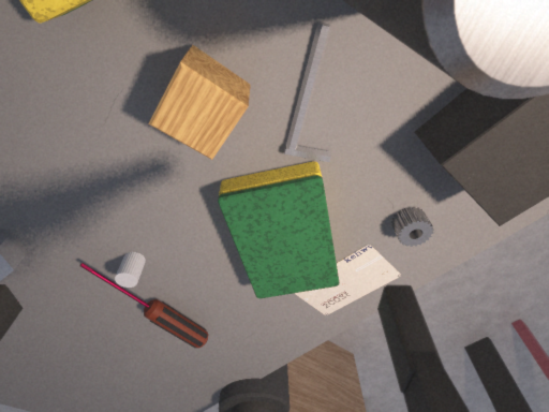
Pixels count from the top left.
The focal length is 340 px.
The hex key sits 14 cm from the gripper's fingertips.
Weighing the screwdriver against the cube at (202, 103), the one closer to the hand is the cube.
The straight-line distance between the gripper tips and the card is 23 cm.
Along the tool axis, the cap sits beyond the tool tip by 12 cm.
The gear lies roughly 19 cm from the fingertips.
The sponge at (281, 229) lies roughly 14 cm from the fingertips.
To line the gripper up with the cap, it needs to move 9 cm left.
